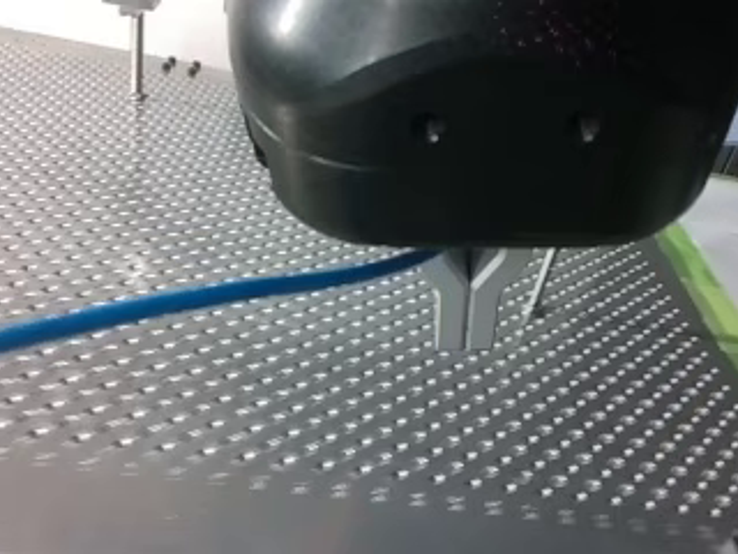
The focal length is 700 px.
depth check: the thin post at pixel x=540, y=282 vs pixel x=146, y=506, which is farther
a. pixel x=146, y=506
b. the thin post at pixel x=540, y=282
b. the thin post at pixel x=540, y=282
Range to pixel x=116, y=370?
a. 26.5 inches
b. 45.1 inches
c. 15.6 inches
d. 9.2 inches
c. 15.6 inches
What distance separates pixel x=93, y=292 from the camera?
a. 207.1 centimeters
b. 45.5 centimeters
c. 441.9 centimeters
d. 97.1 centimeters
b. 45.5 centimeters
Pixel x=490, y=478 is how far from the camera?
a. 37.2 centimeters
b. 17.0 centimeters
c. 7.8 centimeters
a. 37.2 centimeters
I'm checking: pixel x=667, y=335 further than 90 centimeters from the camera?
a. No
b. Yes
a. No
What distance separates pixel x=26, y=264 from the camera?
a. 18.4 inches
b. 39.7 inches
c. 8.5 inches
a. 18.4 inches
